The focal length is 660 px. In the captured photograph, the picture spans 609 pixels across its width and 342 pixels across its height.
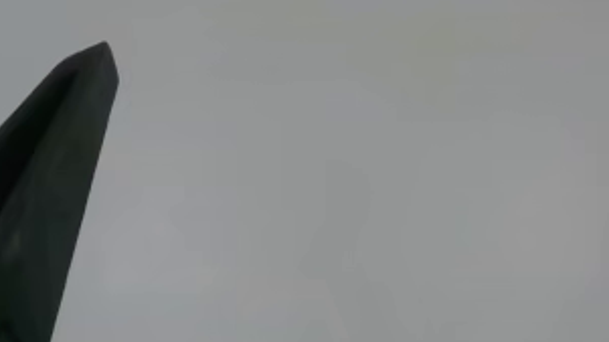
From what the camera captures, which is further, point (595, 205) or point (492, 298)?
point (595, 205)

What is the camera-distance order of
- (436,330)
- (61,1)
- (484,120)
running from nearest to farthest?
1. (436,330)
2. (484,120)
3. (61,1)

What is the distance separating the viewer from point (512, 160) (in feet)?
0.951

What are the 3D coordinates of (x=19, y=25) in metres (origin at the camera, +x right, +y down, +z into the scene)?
(-0.161, -0.082, 0.364)

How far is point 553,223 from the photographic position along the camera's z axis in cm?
26.8

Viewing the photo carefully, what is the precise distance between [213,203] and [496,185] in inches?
4.76

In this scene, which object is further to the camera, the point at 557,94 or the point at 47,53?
the point at 47,53

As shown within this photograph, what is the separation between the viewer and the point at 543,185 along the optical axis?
0.918 ft

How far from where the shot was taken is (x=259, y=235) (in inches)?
10.59

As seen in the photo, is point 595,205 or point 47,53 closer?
point 595,205

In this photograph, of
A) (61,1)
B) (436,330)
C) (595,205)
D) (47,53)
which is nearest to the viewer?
(436,330)

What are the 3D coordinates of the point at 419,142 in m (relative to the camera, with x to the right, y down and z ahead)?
(0.053, -0.013, 0.298)

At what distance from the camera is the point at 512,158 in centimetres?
29.1

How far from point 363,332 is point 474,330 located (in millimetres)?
40

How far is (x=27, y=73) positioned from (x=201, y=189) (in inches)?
4.96

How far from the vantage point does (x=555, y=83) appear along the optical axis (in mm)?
320

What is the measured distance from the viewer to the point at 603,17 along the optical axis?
352 millimetres

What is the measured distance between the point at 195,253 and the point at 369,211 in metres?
0.072

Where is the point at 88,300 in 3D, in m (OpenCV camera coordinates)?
(-0.081, 0.048, 0.254)

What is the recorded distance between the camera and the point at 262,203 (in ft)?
0.918

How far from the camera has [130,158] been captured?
0.979 ft

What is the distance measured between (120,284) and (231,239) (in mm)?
45

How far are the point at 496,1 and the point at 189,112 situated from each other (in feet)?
0.613
